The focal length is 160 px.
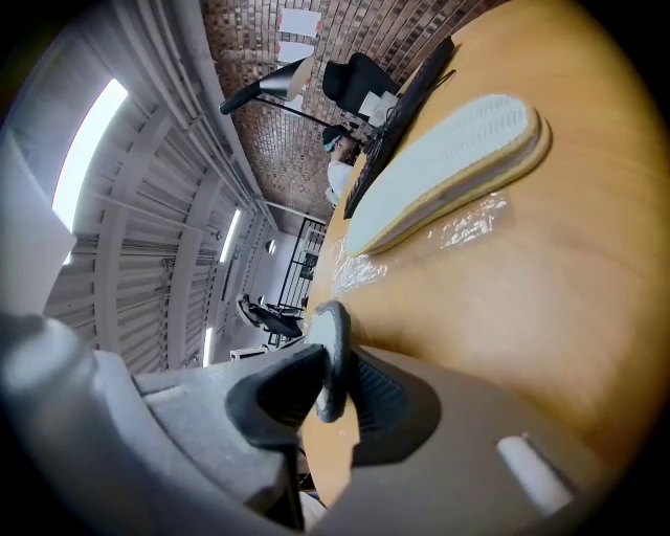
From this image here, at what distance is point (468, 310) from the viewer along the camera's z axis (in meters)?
0.082

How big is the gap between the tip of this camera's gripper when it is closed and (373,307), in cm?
10.0

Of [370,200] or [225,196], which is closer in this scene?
[370,200]

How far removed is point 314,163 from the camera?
2.293m

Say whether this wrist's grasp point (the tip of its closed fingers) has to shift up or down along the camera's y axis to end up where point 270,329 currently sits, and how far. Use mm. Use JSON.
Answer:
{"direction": "down", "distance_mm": 614}

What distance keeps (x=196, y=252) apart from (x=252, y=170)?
82.01 inches

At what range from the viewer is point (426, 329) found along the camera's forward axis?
0.108 meters

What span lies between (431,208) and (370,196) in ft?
0.389

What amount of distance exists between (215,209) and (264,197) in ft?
5.623

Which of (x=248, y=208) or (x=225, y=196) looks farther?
(x=248, y=208)

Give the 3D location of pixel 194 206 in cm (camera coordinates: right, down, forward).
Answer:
(-257.4, -111.1, 216.4)

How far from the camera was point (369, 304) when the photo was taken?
0.204m

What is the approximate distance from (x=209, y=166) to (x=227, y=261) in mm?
2642

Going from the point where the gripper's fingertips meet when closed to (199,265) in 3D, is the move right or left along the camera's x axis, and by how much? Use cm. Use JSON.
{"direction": "left", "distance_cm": 320.1}

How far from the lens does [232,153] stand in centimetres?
227.9

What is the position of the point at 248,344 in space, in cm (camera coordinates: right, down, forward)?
(-296.5, 257.8, 459.7)

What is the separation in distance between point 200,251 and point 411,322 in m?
4.228

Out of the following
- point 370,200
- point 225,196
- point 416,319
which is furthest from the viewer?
point 225,196

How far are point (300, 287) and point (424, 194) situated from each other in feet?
16.455

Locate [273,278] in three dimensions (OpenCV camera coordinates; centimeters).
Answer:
(-212.7, 36.2, 509.4)

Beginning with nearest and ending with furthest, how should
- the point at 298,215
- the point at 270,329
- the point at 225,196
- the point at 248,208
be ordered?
the point at 270,329 < the point at 225,196 < the point at 248,208 < the point at 298,215

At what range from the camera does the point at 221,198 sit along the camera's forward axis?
10.053ft

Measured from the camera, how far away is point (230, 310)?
4.489m

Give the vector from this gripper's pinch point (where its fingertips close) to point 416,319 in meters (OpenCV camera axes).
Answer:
(0.074, -0.009, 0.015)

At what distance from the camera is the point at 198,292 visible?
319.2 cm

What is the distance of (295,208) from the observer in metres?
4.684

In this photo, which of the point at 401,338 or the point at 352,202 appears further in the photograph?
the point at 352,202
